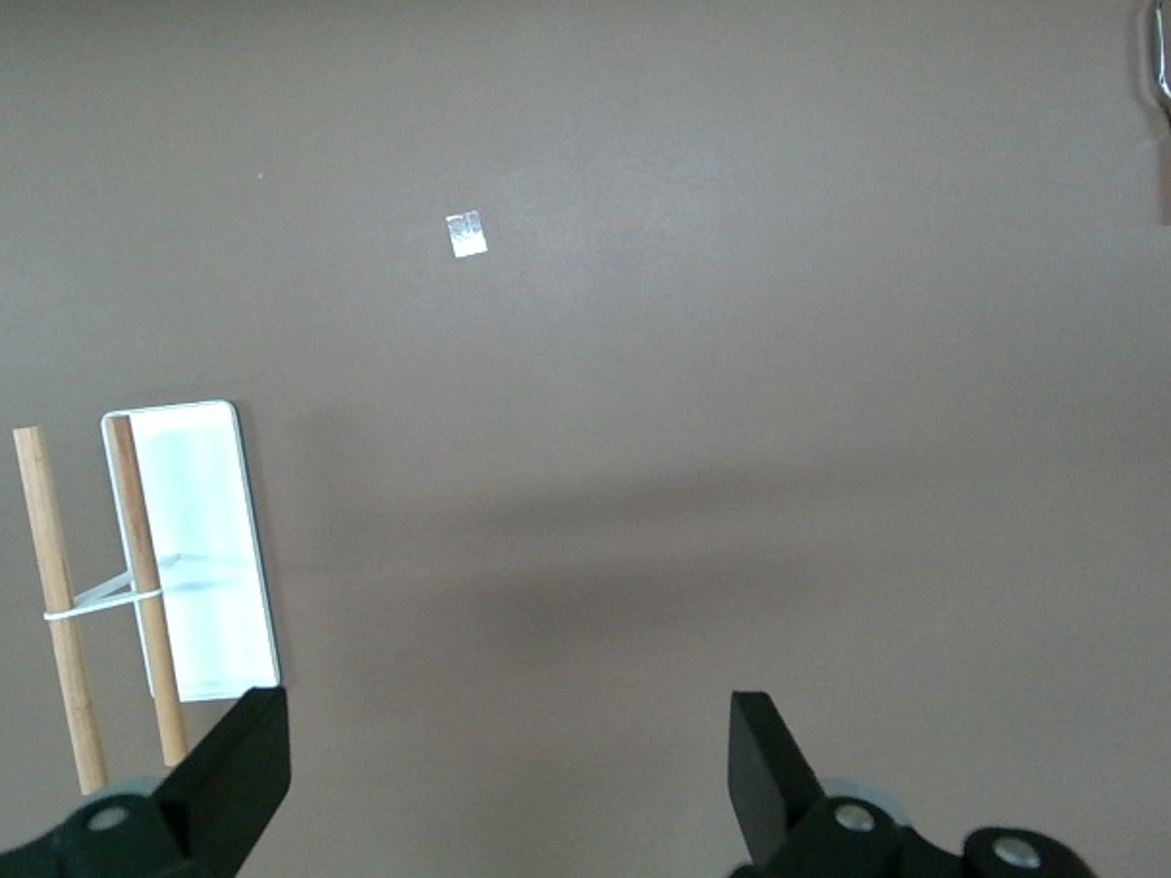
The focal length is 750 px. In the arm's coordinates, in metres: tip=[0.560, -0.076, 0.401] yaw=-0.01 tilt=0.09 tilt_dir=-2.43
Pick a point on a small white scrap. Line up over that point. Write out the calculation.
Small white scrap: at (465, 230)
Going straight down, the gripper lands at: (582, 426)
Gap right in the image ~ -0.084 m
Gap up in the image ~ 0.148 m
Image right, in the arm's axes = (cos(yaw), sin(yaw)) = (cos(-0.01), sin(-0.01)) = (1.000, -0.010)
Image up, in the arm's axes = (-sin(yaw), cos(yaw)) = (0.010, 1.000)
Move = gap right * image right + gap up * image up = -0.084 * (1.000, -0.010) + 0.148 * (0.010, 1.000) = (-0.083, 0.149) m
New position = tip + move = (0.560, -0.076) + (-0.083, 0.149) = (0.477, 0.073) m
Length of the move = sqrt((-0.083)**2 + 0.149**2) = 0.171 m
Lined up before moving (within 0.02 m)? 0.171 >= 0.02, so no
